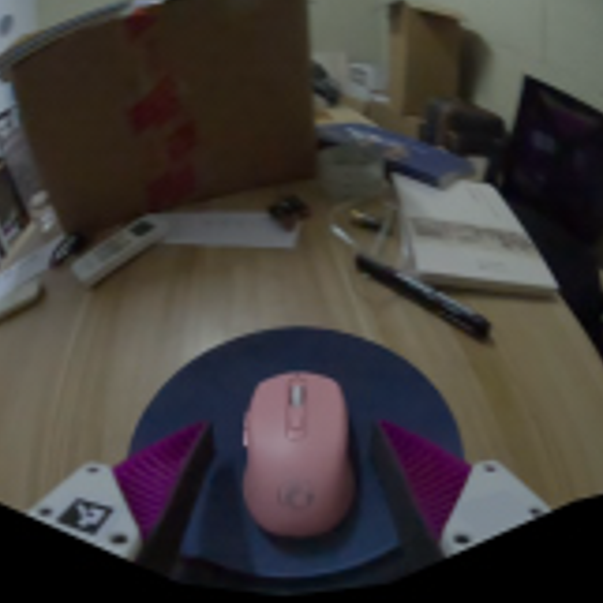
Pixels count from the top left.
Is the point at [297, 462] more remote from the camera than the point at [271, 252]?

No

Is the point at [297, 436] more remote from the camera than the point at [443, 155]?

No

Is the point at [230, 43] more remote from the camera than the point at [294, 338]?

Yes

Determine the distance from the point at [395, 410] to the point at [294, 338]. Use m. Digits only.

0.098

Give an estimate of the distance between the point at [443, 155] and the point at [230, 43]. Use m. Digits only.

0.410

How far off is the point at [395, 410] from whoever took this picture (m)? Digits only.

0.214

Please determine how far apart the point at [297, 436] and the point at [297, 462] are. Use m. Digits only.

0.016

